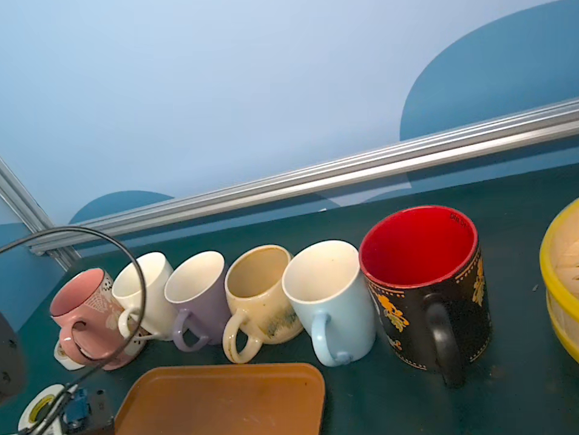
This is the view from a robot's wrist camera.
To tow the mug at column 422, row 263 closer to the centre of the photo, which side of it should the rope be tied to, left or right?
left

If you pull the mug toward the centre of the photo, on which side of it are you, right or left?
left

